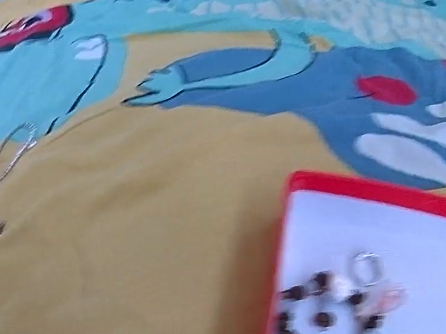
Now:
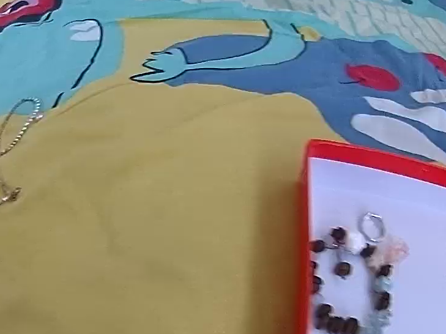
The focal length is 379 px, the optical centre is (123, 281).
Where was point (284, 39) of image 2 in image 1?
[291, 51]
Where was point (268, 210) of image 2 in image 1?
[248, 250]
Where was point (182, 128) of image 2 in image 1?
[168, 156]
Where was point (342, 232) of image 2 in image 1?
[328, 276]
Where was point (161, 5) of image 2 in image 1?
[169, 18]
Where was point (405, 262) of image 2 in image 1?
[400, 310]
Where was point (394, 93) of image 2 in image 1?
[408, 107]
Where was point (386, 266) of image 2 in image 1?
[376, 316]
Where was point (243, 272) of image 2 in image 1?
[210, 321]
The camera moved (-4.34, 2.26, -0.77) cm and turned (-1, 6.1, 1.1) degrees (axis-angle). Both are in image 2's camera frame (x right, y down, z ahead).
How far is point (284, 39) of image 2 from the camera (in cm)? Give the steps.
In image 1: (291, 51)
Lens distortion: too large to triangulate
Depth by eye ≈ 33.5 cm
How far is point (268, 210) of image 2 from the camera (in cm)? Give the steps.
In image 1: (248, 250)
Lens distortion: too large to triangulate
Depth by eye ≈ 22.7 cm
